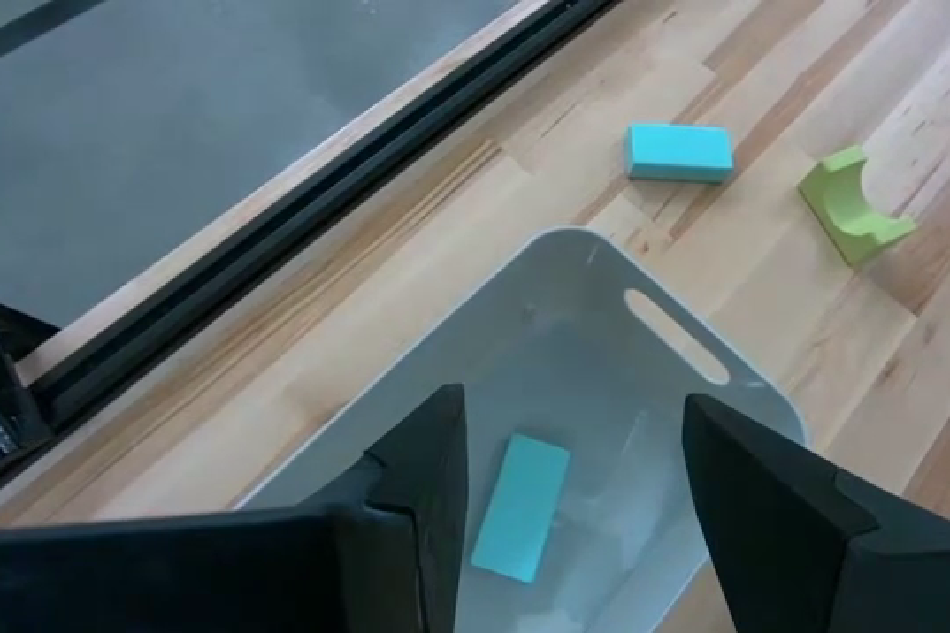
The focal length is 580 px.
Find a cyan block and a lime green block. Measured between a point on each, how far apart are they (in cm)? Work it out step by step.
Cyan block: at (678, 152), depth ≈ 33.6 cm
Lime green block: at (862, 230), depth ≈ 32.8 cm
Offset across the image ≈ 11.5 cm
Depth offset = 33.6 - 32.8 = 0.8 cm
Straight-line distance = √(offset across the image² + depth offset²) = √(11.5² + 0.8²) = 11.5 cm
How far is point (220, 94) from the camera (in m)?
1.31
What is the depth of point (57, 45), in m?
1.31
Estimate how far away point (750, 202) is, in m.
0.35
